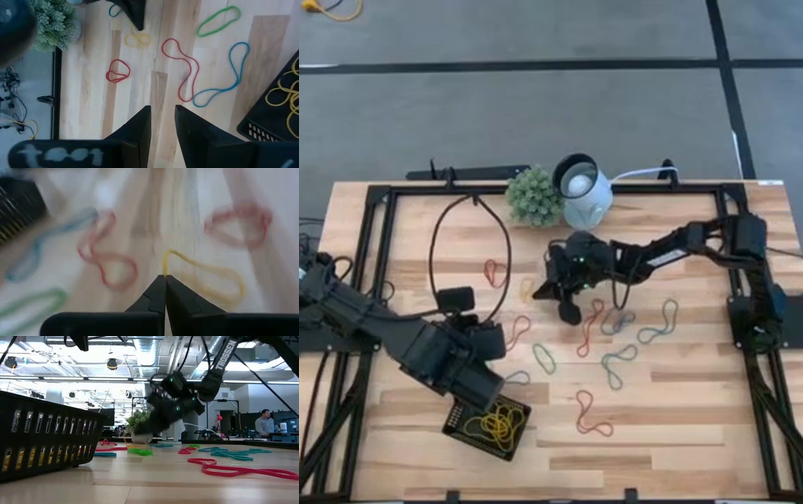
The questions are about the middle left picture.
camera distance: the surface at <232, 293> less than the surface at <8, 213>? yep
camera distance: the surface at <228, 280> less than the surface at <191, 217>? yep
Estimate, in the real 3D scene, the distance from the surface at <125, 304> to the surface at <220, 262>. 101 millimeters
